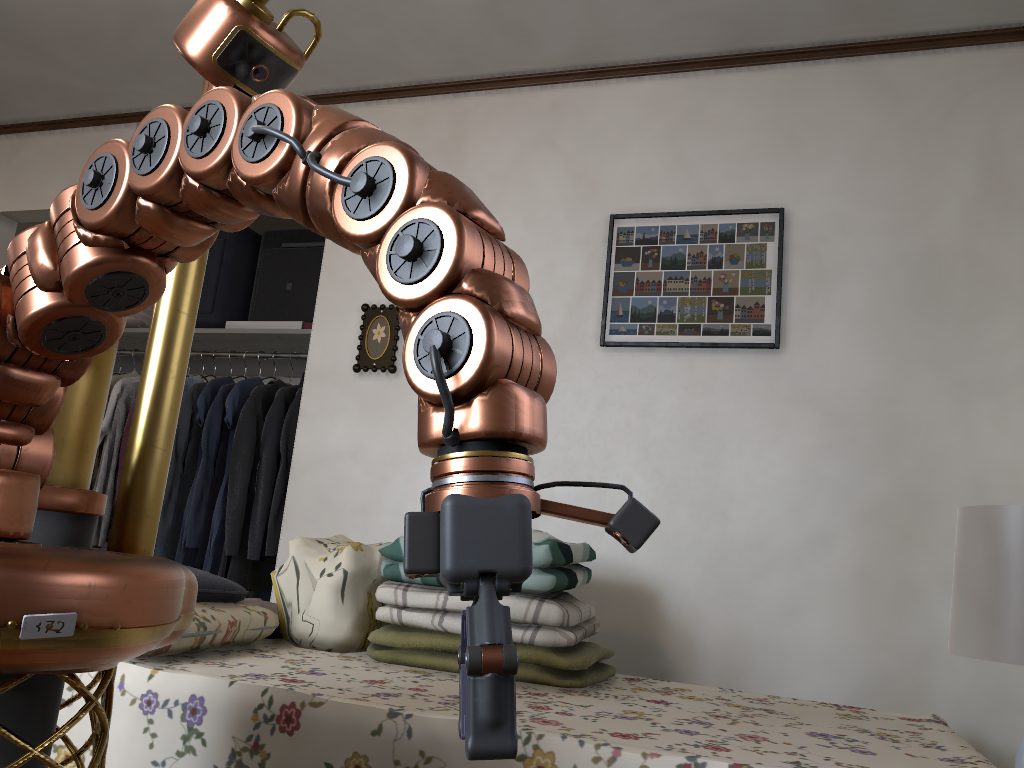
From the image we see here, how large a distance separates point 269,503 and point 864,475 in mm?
1975

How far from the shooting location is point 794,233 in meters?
2.522

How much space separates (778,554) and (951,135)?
1.291 m

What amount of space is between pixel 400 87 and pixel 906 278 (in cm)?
181.0

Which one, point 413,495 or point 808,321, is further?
point 413,495

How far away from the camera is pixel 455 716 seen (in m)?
1.360

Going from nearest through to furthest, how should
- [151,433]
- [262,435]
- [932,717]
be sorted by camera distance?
[151,433], [932,717], [262,435]

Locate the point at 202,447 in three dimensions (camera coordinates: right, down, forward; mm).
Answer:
(-1145, 235, 3171)

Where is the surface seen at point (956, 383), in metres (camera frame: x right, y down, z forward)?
(1.188, -0.001, 2.292)

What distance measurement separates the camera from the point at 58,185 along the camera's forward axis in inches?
138.85

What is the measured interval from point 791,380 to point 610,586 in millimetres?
780

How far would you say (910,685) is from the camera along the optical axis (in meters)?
2.165

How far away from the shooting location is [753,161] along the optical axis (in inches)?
102.87

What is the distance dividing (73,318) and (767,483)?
1969 mm

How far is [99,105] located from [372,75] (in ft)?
4.037

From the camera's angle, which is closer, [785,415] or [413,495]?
[785,415]

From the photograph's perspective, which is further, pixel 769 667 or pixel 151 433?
pixel 769 667

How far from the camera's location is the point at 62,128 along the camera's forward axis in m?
3.584

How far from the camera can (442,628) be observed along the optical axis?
192.4cm

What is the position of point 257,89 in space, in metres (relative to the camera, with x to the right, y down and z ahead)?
(-0.335, -0.387, 1.127)

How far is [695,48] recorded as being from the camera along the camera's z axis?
2.679 meters

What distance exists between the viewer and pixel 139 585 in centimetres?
85.2

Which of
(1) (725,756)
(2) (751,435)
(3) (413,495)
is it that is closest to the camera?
(1) (725,756)
